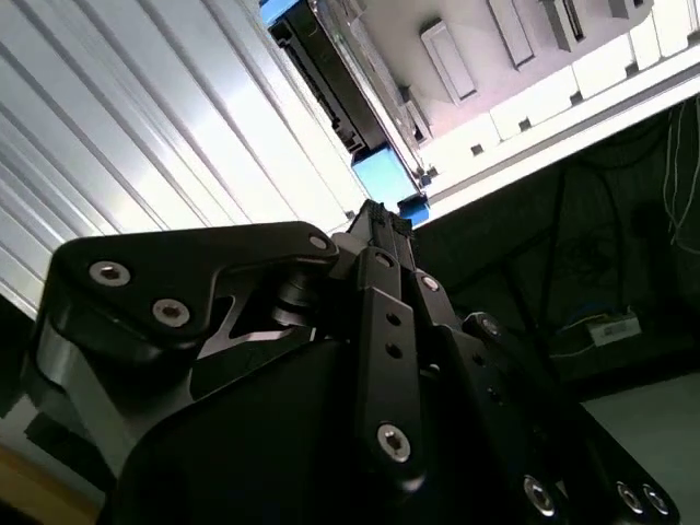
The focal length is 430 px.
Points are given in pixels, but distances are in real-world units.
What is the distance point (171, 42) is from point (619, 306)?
151.2cm

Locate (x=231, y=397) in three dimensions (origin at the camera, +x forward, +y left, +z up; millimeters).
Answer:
(68, 18, -22)

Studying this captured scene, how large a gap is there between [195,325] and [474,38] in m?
0.300

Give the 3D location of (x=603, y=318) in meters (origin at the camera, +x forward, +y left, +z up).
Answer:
(1.418, -0.842, -0.193)

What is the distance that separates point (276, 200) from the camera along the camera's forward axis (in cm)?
38.4

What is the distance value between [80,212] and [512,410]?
0.433 metres

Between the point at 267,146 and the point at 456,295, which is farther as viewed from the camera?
the point at 456,295

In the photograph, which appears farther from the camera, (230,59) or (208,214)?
(208,214)

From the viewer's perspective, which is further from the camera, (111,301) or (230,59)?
(230,59)

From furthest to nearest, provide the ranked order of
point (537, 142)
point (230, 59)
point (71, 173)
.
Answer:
1. point (71, 173)
2. point (537, 142)
3. point (230, 59)

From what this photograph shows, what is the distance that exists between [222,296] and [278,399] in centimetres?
2.9

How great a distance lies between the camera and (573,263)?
1325mm

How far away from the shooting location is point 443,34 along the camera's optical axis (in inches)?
11.46

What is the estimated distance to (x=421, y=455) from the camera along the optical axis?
6.5 cm

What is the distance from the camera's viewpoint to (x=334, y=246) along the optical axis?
0.116 metres

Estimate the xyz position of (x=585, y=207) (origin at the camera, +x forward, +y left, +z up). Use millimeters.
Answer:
(1230, -680, 152)

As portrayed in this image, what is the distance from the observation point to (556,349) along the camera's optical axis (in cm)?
150.3

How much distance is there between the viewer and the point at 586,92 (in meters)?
0.320

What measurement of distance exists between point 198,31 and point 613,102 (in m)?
0.313

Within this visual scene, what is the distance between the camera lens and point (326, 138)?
0.352m

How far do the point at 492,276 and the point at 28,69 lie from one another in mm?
1245

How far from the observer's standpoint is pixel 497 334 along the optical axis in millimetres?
117

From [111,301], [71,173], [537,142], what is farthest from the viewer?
[71,173]
